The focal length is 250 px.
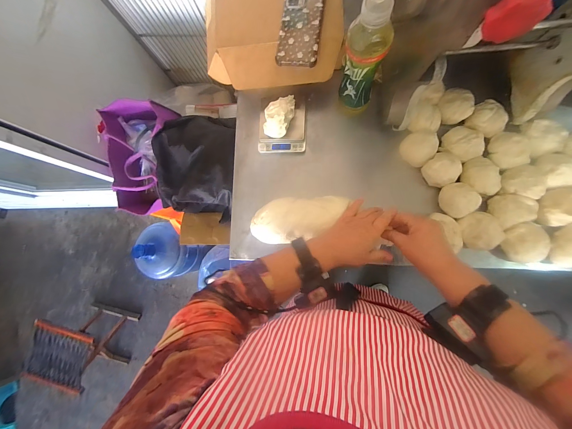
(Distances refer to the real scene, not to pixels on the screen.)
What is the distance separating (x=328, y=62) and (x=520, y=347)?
52.0 cm

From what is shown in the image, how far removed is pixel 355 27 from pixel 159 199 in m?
0.66

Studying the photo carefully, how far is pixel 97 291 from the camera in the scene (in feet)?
4.57

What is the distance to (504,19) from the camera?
21.3 cm

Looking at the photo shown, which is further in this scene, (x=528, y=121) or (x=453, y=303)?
(x=528, y=121)

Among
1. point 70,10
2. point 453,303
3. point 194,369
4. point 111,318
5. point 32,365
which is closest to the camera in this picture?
point 194,369

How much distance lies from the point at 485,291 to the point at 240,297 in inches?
12.45

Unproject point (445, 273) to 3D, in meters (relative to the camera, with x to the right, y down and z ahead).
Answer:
(0.219, 0.081, 0.340)

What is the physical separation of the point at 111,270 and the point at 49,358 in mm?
445

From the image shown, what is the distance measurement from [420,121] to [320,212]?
0.27 meters

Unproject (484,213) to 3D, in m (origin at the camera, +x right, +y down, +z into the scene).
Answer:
(0.370, -0.001, 0.460)

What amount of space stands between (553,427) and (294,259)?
31.1 cm

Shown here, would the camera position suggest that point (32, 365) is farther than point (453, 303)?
Yes

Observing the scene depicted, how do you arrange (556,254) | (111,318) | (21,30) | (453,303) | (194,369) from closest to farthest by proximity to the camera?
(194,369) → (453,303) → (556,254) → (21,30) → (111,318)

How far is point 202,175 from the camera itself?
60.1cm

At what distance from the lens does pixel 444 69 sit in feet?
1.14

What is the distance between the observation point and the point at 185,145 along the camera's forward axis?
25.68 inches

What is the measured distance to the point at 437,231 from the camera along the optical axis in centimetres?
36.3

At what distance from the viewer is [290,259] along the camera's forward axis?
0.37 meters

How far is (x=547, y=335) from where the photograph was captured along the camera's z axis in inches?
10.65

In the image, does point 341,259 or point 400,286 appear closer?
point 341,259

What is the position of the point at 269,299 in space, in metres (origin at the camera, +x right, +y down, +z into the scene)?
(-0.024, 0.121, 0.353)

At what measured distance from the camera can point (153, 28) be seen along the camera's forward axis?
92.1 centimetres
